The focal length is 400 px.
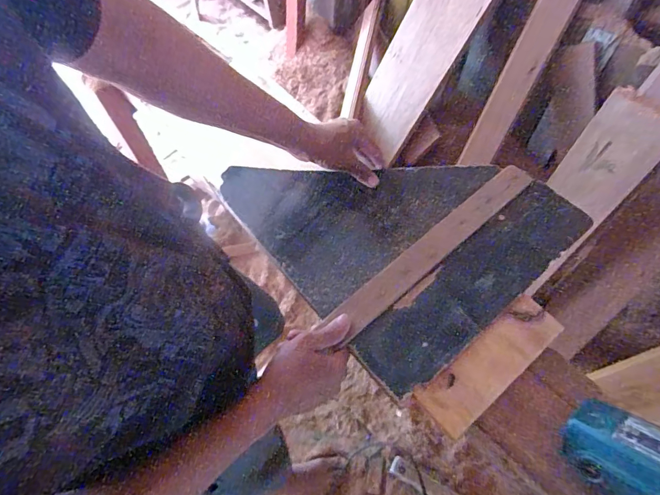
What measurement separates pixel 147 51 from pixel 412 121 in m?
0.958

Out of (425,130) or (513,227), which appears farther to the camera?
(425,130)

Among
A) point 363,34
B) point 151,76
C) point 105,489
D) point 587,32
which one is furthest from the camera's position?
point 363,34

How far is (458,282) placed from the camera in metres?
0.517

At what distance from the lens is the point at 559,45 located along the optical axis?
1.049 meters

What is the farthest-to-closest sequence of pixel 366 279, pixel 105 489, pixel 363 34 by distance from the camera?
pixel 363 34 > pixel 366 279 > pixel 105 489

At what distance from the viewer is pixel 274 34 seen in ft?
6.418

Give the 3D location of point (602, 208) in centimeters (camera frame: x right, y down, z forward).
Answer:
(54.3, -7.8, 80.0)

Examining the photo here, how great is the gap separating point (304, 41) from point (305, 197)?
1.157 meters

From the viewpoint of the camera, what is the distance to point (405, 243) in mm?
548

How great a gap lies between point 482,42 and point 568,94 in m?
0.312

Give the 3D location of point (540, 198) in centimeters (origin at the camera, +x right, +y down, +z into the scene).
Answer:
(28.8, -6.7, 54.9)

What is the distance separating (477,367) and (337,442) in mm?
806

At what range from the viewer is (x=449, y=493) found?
1.018 m

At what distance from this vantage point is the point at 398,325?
0.497 metres

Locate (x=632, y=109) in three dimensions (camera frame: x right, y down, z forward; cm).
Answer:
(50.5, -23.0, 66.9)

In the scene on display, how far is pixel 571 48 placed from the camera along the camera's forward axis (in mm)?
1021

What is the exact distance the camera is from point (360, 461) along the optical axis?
3.654ft

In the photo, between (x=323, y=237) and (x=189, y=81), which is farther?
(x=323, y=237)

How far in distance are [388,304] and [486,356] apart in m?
0.129

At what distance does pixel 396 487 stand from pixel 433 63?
3.908 feet

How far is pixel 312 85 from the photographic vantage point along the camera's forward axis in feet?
4.938

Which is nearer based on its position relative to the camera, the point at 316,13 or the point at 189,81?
the point at 189,81
